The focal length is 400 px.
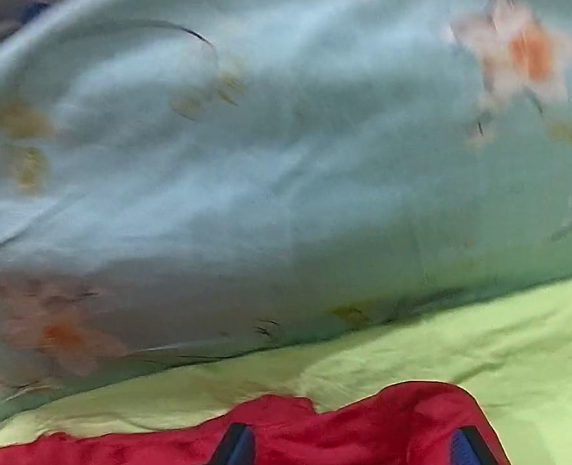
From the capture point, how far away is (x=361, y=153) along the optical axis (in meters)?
0.177

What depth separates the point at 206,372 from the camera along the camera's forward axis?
0.245 m

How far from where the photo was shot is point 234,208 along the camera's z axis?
0.614ft

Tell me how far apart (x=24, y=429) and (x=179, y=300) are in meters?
0.247

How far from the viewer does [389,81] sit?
168 millimetres

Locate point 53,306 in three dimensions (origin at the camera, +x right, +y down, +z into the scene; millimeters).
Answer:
(-152, 37, 222)

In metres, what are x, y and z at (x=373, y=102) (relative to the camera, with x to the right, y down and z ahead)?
(0.037, -0.061, 0.171)

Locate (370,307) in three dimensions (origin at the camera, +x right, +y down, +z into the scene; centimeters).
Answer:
(4.7, 4.1, 21.5)

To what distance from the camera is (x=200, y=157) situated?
183 mm

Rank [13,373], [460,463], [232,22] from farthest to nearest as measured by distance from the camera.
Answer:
[13,373]
[232,22]
[460,463]

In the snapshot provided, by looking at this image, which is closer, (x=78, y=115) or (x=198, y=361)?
(x=78, y=115)

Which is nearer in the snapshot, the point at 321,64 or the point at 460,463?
the point at 460,463

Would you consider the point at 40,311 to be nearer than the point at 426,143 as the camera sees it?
No

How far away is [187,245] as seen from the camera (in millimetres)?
193

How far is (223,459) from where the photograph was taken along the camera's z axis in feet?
0.289

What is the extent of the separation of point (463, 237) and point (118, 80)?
19.1cm

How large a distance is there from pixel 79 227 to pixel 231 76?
4.25 inches

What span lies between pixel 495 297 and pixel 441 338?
0.135ft

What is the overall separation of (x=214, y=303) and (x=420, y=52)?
167 mm

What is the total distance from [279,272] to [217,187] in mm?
53

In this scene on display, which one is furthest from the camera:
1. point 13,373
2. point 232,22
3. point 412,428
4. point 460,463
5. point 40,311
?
point 13,373

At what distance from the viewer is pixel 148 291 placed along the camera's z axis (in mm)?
209

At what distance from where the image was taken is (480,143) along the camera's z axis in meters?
0.171
